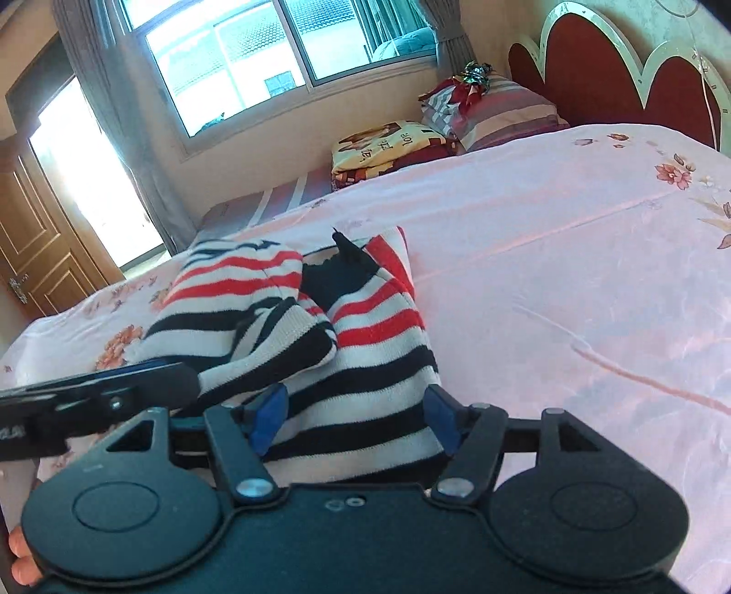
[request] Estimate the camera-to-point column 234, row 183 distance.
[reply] 73.0 inches
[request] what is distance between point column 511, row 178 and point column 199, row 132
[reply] 77.4 inches
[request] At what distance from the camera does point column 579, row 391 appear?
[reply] 6.9 inches
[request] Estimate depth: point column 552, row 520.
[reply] 1.7 inches
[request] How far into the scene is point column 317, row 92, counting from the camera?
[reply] 63.9 inches
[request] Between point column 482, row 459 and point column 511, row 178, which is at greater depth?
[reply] point column 511, row 178
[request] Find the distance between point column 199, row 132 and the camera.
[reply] 66.6 inches
